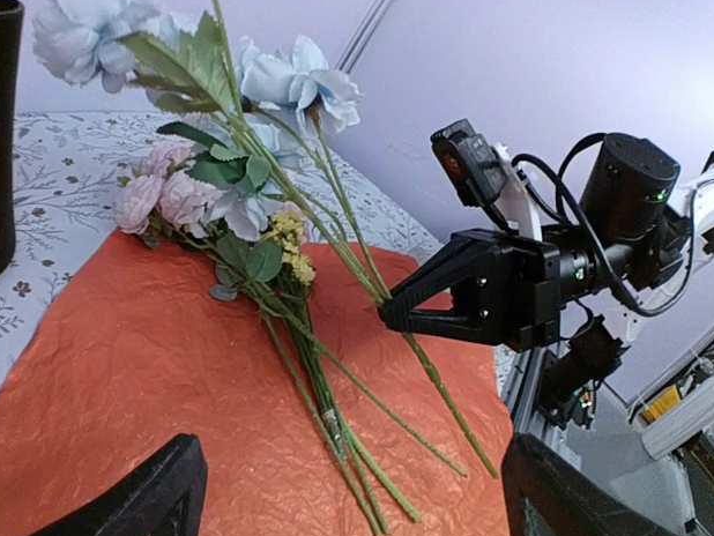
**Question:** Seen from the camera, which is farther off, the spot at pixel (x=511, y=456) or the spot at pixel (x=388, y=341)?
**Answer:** The spot at pixel (x=388, y=341)

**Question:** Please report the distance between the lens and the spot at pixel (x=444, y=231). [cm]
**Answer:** About 86.2 centimeters

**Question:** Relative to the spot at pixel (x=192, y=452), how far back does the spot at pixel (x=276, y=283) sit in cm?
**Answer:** About 29.4 centimeters

